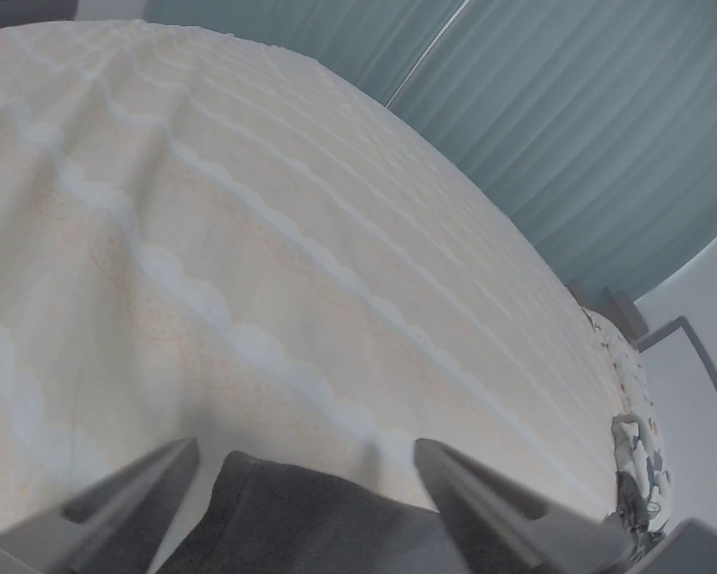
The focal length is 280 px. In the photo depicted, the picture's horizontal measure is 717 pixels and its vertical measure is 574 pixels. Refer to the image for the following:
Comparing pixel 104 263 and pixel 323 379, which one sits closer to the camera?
pixel 104 263

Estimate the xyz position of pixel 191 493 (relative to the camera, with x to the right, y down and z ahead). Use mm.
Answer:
(-52, 67, 65)

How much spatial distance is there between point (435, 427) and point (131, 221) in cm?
18.9

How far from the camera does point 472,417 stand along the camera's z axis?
173 millimetres

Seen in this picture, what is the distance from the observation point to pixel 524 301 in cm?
43.1

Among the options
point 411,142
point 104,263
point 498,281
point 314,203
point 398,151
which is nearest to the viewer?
point 104,263

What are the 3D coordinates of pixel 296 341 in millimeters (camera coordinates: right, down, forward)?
(-28, 25, 123)

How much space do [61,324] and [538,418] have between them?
348 millimetres

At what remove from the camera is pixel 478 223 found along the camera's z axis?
0.553 metres

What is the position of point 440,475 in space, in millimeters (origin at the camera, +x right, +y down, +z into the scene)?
(30, 62, 82)

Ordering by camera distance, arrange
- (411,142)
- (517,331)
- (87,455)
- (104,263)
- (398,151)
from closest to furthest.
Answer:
1. (87,455)
2. (104,263)
3. (517,331)
4. (398,151)
5. (411,142)

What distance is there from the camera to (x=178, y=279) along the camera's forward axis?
0.334ft

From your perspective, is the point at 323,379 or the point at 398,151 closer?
the point at 323,379

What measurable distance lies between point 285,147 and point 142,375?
0.753ft

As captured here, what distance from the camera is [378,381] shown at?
140mm

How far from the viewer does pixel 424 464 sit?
94 millimetres

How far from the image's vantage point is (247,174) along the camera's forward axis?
0.176m

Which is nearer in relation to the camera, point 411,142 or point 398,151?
point 398,151

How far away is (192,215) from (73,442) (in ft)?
0.380

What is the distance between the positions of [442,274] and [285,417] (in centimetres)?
21.4

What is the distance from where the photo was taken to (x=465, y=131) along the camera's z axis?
3.793 ft

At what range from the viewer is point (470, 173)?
125.2cm

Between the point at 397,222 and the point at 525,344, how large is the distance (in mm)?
216
